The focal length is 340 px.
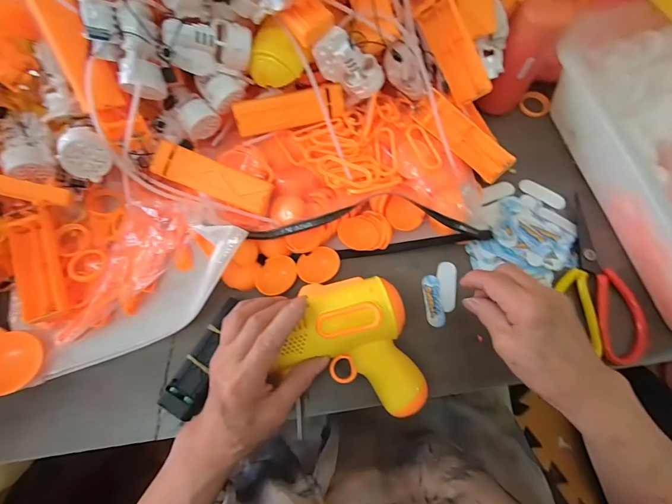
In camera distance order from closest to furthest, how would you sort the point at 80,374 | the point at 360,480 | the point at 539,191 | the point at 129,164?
1. the point at 360,480
2. the point at 129,164
3. the point at 80,374
4. the point at 539,191

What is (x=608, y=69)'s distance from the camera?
353 mm

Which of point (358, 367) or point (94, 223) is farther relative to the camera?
point (94, 223)

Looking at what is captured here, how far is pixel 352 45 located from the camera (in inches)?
11.98

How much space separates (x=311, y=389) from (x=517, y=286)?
7.95 inches

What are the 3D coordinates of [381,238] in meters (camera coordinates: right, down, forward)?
(0.047, -0.014, 0.348)

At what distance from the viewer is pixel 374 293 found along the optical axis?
285 millimetres

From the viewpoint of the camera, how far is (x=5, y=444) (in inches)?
12.39

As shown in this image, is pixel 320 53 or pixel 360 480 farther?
pixel 320 53

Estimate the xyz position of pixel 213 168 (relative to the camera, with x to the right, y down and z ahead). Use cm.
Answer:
(-11.4, -7.8, 31.2)

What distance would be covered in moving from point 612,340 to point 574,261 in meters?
0.083

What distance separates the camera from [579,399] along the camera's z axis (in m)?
0.230

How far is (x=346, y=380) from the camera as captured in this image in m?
0.298

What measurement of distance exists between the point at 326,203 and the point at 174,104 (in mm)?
174

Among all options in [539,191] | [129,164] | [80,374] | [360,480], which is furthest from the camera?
[539,191]

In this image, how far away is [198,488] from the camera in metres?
0.249

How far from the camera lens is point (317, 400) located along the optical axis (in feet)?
1.040

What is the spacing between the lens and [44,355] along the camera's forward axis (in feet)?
1.038

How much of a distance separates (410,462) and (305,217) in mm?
232

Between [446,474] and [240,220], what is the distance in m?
0.279

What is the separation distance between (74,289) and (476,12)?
0.467 meters

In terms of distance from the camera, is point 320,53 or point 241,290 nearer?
point 320,53

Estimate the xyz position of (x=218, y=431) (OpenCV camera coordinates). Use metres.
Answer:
(-0.087, 0.132, 0.248)
